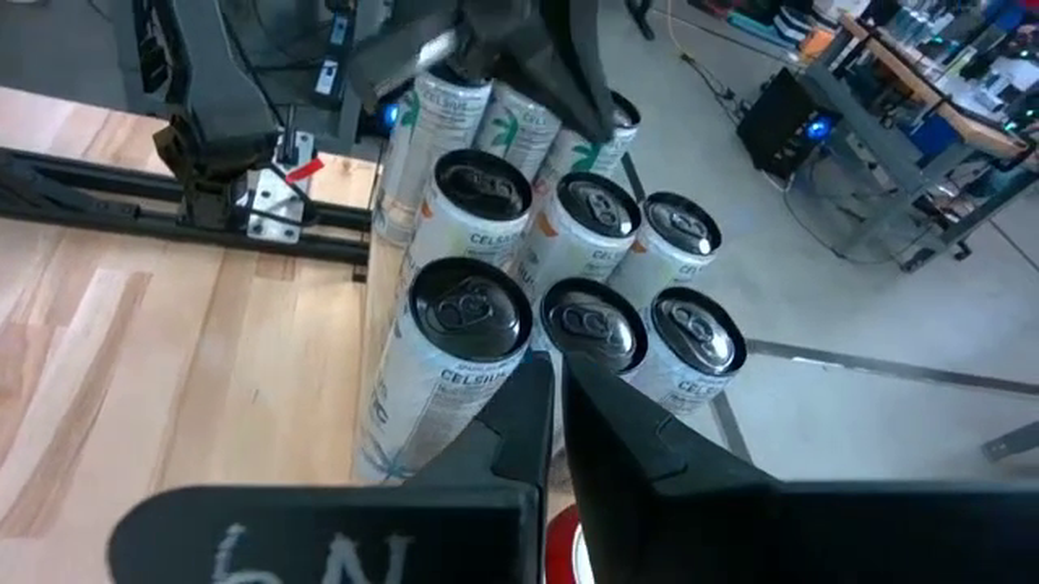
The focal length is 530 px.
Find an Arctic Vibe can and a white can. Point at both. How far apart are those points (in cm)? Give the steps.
Arctic Vibe can: at (445, 103), depth ≈ 33.8 cm
White can: at (676, 244), depth ≈ 31.0 cm
Gap in the image plane ≈ 16.7 cm
Depth gap = 33.8 − 31.0 = 2.8 cm
Total distance = √(gap in the image plane² + depth gap²) = √(16.7² + 2.8²) = 16.9 cm
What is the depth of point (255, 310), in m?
0.517
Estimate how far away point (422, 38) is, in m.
0.231
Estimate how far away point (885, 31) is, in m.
2.966
